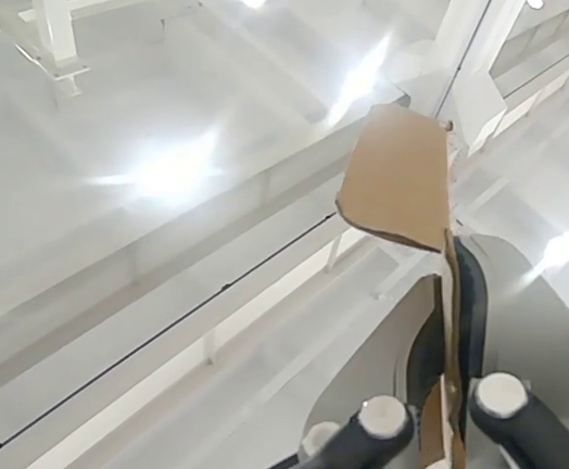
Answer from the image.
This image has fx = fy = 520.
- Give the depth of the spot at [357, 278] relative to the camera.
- 4.58 m.
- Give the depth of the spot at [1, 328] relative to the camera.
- 3.34 m.
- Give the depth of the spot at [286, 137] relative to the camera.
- 4.27 m.
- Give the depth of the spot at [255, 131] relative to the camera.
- 4.17 m.
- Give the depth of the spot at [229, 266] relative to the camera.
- 4.11 m.
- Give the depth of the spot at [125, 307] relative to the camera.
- 3.84 m.
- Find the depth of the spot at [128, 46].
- 3.94 m.
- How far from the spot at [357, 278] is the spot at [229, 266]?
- 1.15 m.
